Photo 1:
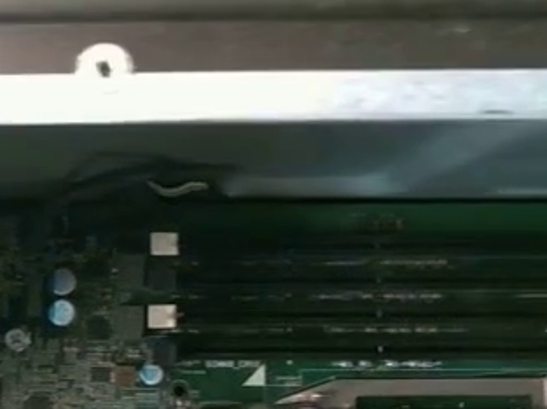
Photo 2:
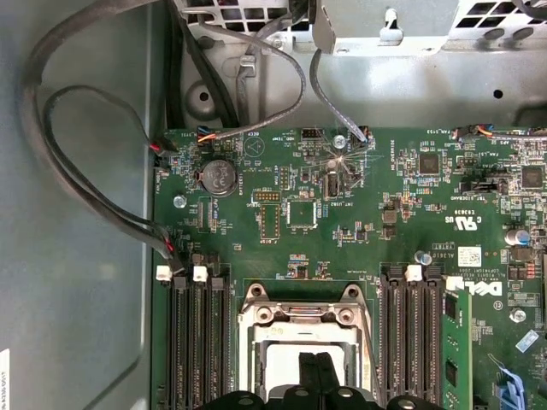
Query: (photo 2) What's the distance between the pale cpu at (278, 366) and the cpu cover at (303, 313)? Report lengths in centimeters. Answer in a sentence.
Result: The pale cpu at (278, 366) and the cpu cover at (303, 313) sit about 3.2 cm from each other.
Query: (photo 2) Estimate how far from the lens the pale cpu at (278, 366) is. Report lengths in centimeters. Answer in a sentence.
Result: The range from the camera to the pale cpu at (278, 366) is 18.5 cm.
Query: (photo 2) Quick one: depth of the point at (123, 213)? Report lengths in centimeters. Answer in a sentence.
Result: Seen from the camera, the point at (123, 213) lies at a depth of 13.8 cm.
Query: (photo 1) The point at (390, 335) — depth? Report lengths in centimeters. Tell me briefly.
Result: The point at (390, 335) sits 21.0 cm from the camera.
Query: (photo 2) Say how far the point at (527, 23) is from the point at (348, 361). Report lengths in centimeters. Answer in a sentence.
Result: In the real scene, the point at (527, 23) and the point at (348, 361) are separated by 22.3 cm, point to point.
